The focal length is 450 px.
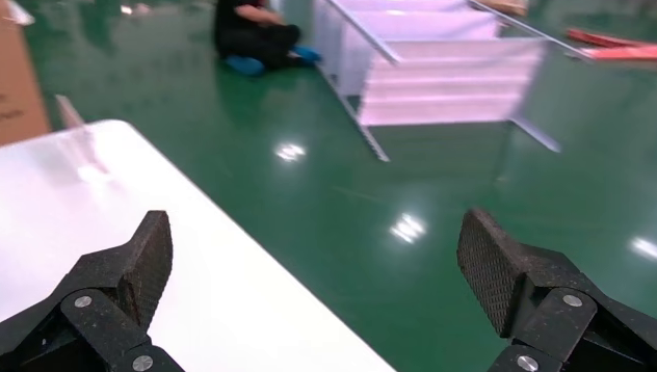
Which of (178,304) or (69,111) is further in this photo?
(69,111)

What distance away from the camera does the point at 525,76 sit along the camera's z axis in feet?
8.843

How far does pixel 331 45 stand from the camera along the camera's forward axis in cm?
305.5

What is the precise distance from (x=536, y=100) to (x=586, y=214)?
1139mm

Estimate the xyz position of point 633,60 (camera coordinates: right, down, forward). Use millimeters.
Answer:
(2301, -947, 3658)

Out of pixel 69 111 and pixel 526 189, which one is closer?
pixel 69 111

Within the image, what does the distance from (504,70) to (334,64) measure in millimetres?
1042

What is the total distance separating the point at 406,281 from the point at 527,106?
1.793 meters

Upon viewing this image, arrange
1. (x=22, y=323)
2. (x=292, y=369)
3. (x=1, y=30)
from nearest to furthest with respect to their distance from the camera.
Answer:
(x=22, y=323)
(x=292, y=369)
(x=1, y=30)

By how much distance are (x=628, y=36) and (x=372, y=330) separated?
155.59 inches

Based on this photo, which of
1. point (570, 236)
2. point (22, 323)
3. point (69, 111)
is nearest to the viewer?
point (22, 323)

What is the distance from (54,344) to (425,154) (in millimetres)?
2377

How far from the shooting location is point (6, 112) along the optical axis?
161.7cm

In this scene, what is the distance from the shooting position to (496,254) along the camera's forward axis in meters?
0.128

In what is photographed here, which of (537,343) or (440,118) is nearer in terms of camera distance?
(537,343)

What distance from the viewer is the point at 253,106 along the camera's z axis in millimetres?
2722

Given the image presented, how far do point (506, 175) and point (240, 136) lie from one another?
137.3 centimetres

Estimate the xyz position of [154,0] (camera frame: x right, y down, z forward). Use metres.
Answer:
(-1.740, -1.854, 4.432)

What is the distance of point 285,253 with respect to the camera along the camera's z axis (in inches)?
69.03

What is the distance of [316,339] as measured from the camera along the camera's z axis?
597 mm

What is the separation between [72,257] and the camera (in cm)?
67.8

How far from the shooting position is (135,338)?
0.083 m

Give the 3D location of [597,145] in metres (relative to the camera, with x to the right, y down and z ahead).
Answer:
(1.457, -0.216, 2.601)
